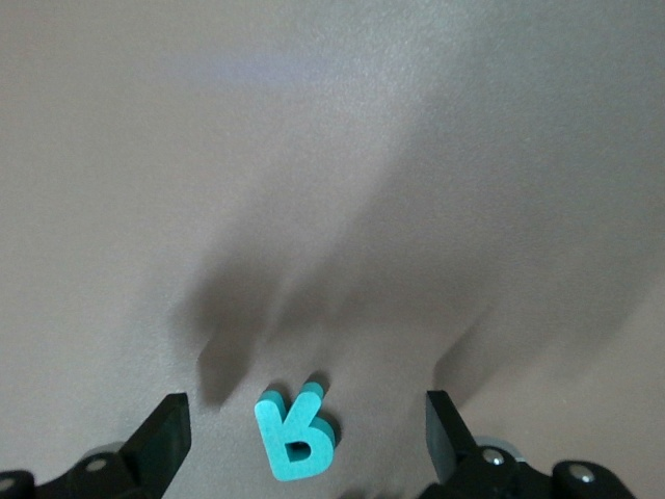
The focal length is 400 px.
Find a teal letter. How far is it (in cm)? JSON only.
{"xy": [298, 441], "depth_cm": 15.8}
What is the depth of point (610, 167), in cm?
13.7
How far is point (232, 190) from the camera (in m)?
0.145
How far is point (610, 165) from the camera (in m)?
0.137
